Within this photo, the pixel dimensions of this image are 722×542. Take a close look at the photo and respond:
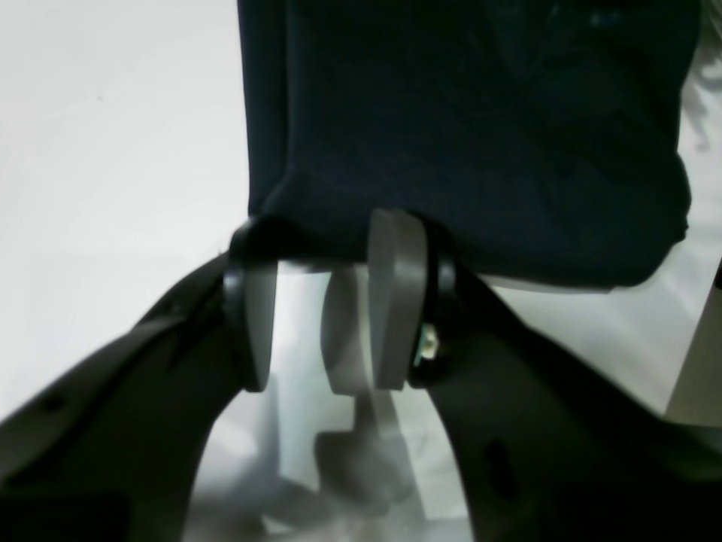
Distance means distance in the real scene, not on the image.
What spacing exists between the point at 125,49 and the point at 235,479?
0.496 ft

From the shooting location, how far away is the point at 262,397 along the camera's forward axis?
13.4cm

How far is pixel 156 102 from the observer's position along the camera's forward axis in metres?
0.139

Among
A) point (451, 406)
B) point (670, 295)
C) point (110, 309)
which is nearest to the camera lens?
point (451, 406)

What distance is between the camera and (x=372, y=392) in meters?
0.147

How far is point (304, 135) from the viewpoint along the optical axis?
141 mm

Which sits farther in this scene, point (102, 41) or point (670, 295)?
point (670, 295)

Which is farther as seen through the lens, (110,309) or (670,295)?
(670,295)

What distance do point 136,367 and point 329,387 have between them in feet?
0.287

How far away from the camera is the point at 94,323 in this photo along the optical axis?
0.396 feet

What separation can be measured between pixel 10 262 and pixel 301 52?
11.9cm

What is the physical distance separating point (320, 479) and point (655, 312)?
0.559 feet

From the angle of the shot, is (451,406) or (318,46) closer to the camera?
(451,406)

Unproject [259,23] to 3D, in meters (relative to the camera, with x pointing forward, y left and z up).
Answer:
(0.151, 0.038, 0.093)

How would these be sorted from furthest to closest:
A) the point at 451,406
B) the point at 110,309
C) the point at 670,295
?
1. the point at 670,295
2. the point at 110,309
3. the point at 451,406

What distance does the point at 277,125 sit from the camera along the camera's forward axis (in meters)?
0.143

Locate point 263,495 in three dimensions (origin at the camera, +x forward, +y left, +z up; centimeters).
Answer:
(12.9, 3.1, -7.2)

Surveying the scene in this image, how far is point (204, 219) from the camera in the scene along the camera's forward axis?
13.7 centimetres

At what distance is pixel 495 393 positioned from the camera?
74 millimetres

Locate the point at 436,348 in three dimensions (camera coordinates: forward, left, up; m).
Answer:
(0.089, -0.016, -0.017)

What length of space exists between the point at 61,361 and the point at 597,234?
194 mm

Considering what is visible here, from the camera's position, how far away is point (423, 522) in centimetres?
14.4

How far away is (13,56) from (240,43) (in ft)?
0.246
